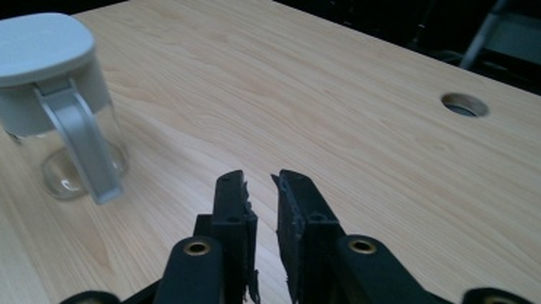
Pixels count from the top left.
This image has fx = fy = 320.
Would the jug seen at (26, 58) go between two walls 20 centimetres apart? True or false? True.
How much distance separates the camera from the jug seen at (26, 58) (cm)? 17.9 centimetres.
How long is the jug seen at (26, 58) physically (cm)? 13.7 centimetres.
